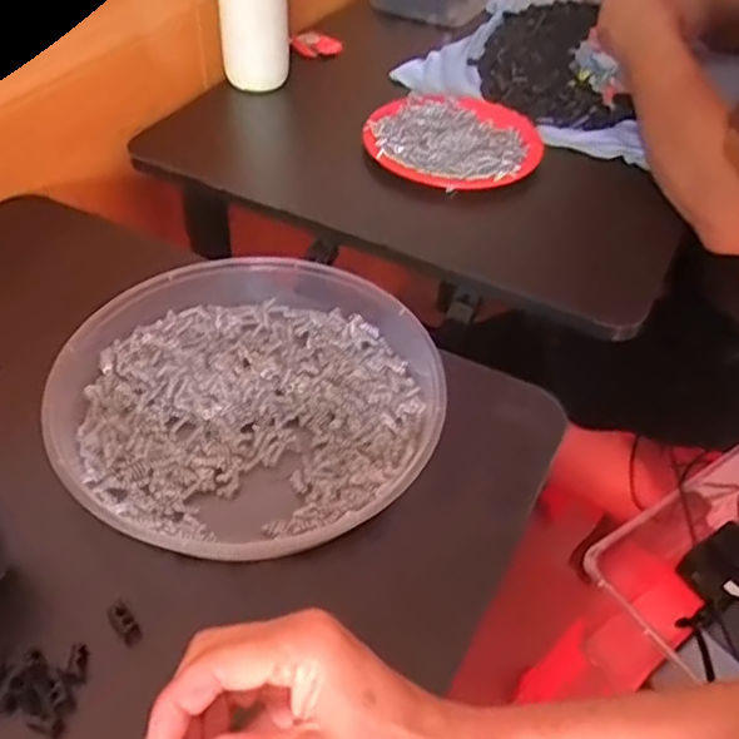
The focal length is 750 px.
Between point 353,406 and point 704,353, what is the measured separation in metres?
0.43

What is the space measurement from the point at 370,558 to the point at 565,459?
62.4 cm

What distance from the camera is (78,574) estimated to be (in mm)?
398

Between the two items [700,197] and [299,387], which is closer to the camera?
[299,387]

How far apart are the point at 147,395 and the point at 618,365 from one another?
1.639 feet

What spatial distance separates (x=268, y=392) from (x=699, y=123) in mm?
421

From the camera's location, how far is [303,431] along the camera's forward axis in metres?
0.47

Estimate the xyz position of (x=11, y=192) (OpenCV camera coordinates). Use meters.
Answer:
(-0.308, -0.153, 0.645)

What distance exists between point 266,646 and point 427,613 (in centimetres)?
16.5

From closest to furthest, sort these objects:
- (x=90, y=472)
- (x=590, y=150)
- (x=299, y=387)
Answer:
(x=90, y=472), (x=299, y=387), (x=590, y=150)

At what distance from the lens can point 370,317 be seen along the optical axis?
1.734 ft

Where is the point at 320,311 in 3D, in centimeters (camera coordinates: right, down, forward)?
(-3.6, -4.2, 53.7)

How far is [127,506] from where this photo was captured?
417 millimetres

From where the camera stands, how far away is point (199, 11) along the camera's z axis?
2.552ft

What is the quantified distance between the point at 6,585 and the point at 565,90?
688 millimetres

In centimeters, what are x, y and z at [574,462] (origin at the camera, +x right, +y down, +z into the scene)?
(27.0, 12.3, 98.7)

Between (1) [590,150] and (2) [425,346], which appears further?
(1) [590,150]

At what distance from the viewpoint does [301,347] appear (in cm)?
51.8

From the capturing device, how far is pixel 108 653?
14.69 inches

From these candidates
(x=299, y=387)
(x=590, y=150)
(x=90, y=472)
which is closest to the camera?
(x=90, y=472)

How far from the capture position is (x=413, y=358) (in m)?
0.49

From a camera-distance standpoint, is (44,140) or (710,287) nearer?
(44,140)

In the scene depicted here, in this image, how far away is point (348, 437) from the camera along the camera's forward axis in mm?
458
